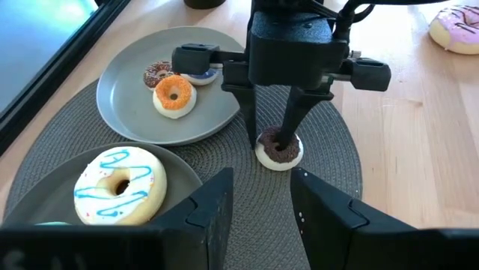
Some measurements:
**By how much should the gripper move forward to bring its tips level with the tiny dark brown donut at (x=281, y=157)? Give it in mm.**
around 126 mm

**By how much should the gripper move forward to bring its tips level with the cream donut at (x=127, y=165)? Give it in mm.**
around 107 mm

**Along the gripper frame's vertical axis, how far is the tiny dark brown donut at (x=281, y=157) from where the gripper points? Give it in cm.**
down: 4.6 cm

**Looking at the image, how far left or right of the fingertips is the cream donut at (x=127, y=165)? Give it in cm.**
left: 11.7 cm

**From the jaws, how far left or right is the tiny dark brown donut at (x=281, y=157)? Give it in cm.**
right: 3.0 cm

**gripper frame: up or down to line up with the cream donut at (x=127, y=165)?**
down

